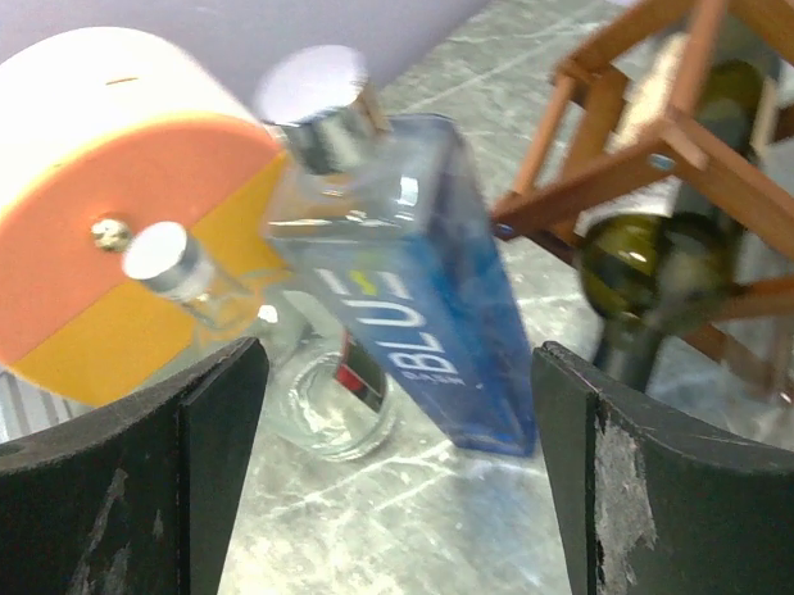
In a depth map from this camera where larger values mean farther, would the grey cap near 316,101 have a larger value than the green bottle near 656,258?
no
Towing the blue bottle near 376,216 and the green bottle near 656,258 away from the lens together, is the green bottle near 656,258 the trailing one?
no
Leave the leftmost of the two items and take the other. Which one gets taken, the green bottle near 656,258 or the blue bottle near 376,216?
the green bottle
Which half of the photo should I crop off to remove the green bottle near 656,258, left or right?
right
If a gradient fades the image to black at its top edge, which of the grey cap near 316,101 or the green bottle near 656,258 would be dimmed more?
the grey cap
